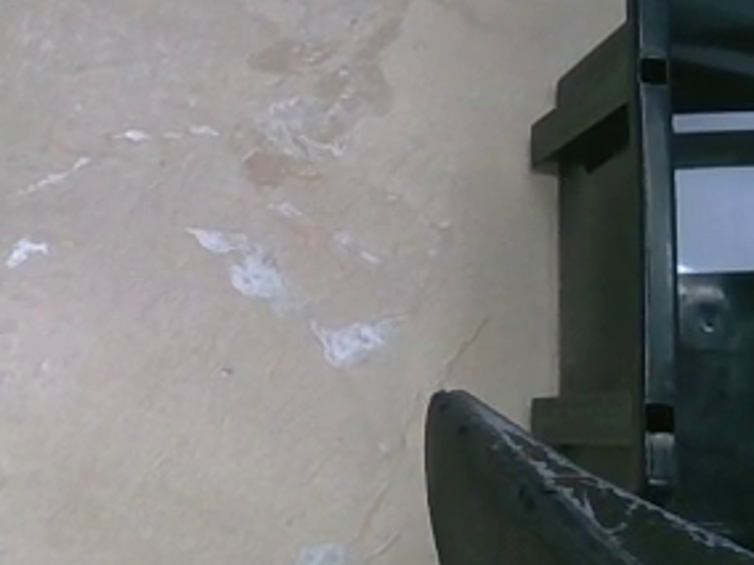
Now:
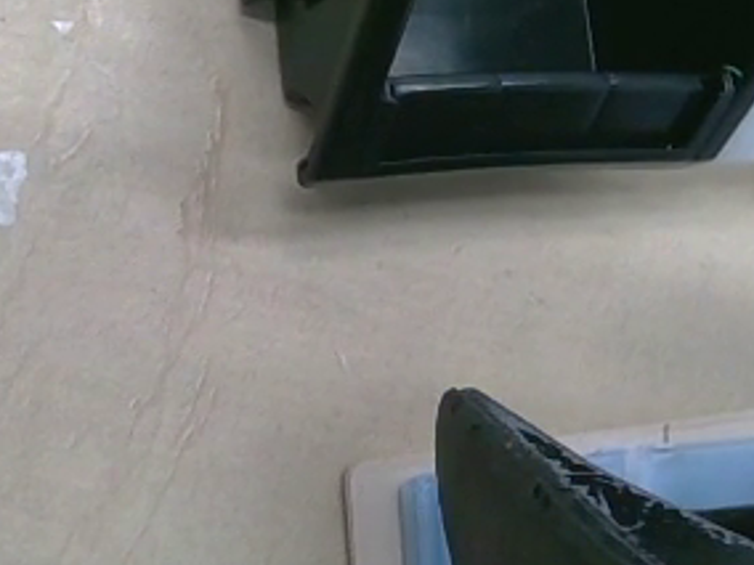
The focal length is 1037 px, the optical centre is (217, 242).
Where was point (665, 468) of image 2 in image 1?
out of view
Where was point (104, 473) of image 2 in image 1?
out of view
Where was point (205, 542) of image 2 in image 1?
out of view
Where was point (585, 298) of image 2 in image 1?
out of view
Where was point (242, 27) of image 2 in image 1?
hidden
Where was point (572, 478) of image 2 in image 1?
on the gripper
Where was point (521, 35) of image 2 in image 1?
out of view
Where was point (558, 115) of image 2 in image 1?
out of view
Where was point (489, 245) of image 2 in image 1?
out of view
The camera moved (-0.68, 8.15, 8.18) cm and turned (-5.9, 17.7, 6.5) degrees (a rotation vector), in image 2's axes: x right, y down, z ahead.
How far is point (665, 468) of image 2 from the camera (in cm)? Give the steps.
In image 1: out of view, so can't triangulate
Depth ≈ 29.1 cm
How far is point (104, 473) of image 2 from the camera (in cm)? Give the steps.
In image 1: out of view, so can't triangulate
Depth ≈ 23.9 cm
